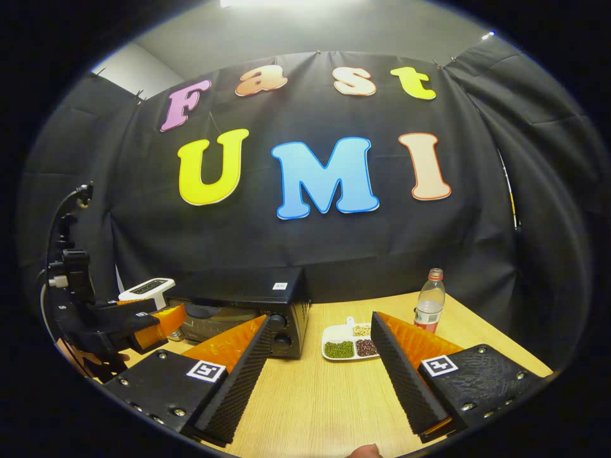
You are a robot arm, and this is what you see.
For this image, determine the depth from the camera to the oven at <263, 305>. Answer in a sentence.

The depth is 36.1 centimeters.

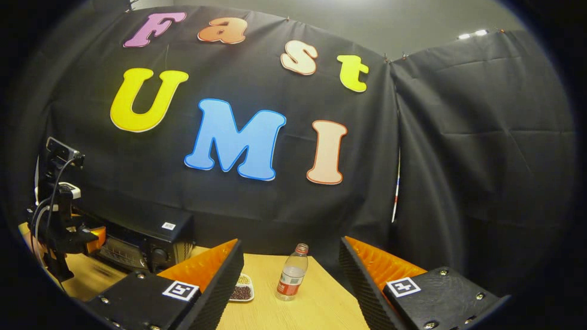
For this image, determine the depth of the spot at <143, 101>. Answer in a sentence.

The depth is 52.3 centimeters.

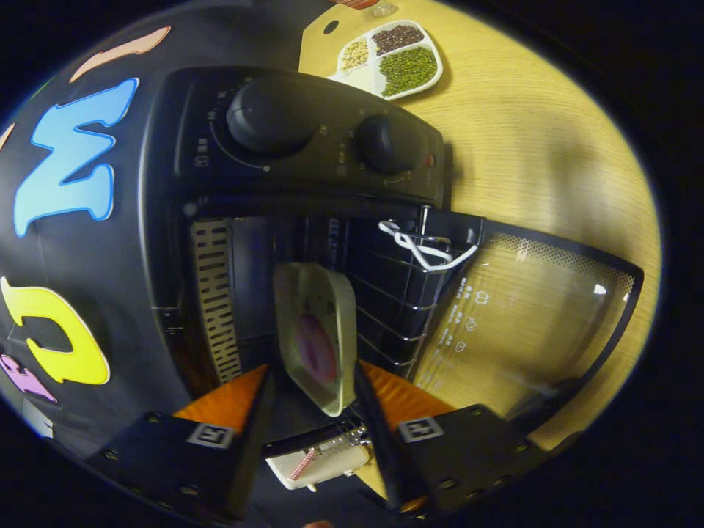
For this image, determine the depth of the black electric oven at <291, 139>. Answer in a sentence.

The depth is 7.3 centimeters.

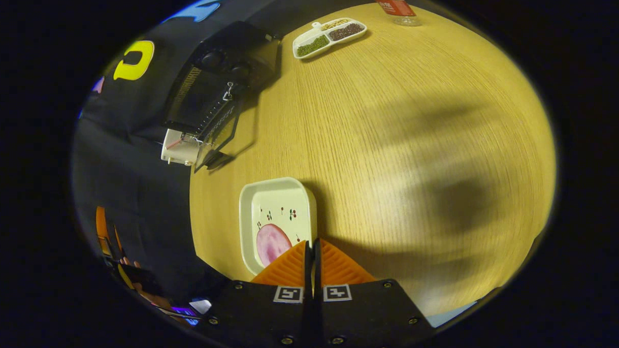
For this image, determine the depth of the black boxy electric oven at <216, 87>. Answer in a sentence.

The depth is 29.1 centimeters.

